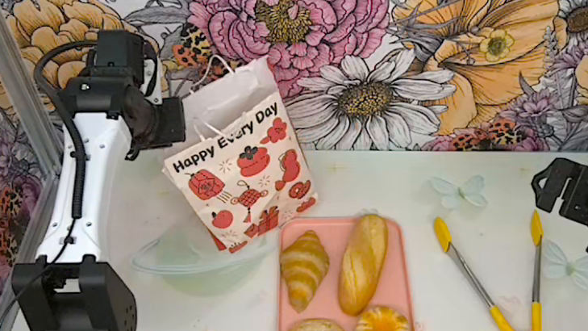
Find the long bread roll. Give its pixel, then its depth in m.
(366, 246), 1.043 m
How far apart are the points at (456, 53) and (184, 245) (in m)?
0.60
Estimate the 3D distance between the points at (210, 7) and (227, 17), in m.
0.03
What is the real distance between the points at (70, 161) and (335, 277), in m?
0.51
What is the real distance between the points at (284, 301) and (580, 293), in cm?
50.2
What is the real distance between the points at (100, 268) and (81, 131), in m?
0.17
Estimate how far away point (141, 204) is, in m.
1.19
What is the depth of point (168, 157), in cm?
92.0
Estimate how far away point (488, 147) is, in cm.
128.2
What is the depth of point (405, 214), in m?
1.14
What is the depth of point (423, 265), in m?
1.06
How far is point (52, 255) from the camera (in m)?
0.60
